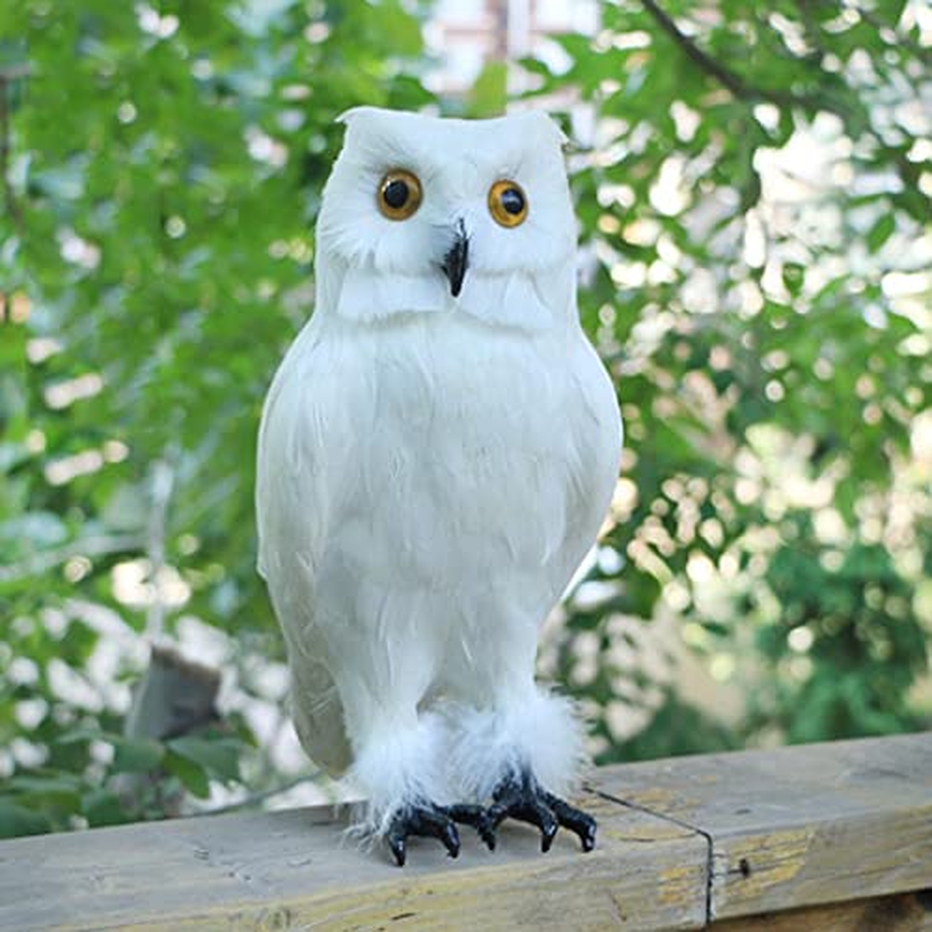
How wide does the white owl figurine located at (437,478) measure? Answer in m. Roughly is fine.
My estimate is 0.17 m.
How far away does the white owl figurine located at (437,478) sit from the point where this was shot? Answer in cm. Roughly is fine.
Approximately 97 cm.
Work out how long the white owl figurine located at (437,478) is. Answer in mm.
About 350 mm, I think.
